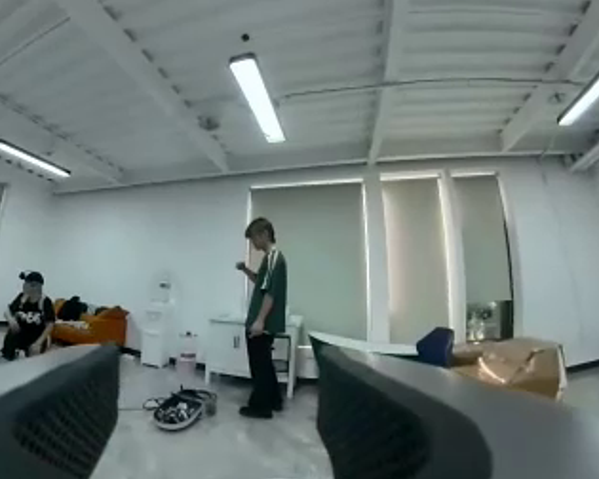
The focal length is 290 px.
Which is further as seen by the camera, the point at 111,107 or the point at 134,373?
the point at 134,373

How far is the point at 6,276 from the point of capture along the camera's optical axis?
3417 mm

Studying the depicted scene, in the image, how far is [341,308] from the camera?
3.831 meters

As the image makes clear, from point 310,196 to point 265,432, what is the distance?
2.938 m

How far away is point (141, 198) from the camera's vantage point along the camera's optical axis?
165.68 inches

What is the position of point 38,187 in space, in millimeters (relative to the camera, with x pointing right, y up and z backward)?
(-5018, 954, -4020)

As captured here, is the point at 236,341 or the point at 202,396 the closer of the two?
the point at 202,396

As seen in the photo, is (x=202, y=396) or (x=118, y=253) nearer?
(x=202, y=396)

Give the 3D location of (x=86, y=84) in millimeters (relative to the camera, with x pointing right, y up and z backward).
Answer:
(-1982, 1512, -1998)

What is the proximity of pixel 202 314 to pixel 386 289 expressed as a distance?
2.450 m

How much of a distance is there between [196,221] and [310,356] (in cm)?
244.7

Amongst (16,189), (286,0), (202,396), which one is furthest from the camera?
(16,189)

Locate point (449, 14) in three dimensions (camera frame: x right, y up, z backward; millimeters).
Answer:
(1217, 1577, -1742)

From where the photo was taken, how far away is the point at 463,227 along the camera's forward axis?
3.800 metres

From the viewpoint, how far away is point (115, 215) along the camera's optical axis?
419.2cm

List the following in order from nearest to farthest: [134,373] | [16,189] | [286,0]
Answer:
[286,0] < [134,373] < [16,189]

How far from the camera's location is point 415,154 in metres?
3.624

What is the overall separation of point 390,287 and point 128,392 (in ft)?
10.753

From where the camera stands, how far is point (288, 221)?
4071mm

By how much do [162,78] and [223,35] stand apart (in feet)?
2.442

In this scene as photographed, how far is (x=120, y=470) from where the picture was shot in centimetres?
122.9

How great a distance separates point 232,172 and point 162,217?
136.9 centimetres

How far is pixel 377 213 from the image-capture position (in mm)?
3893
